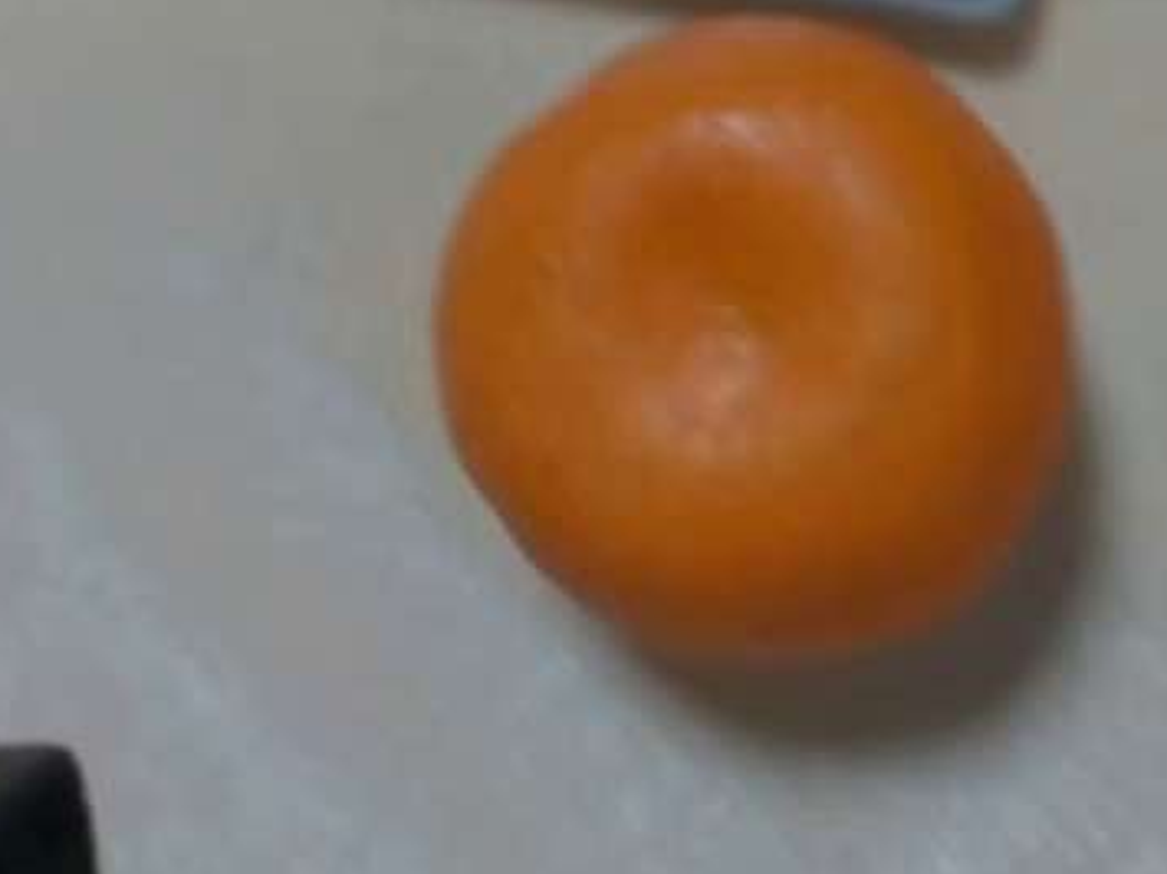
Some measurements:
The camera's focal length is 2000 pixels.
> Is the orange's width under 3 cm? Yes or no?
no
> The orange is how far from the camera? Give it in centimetres. No need to be exact.
21 cm
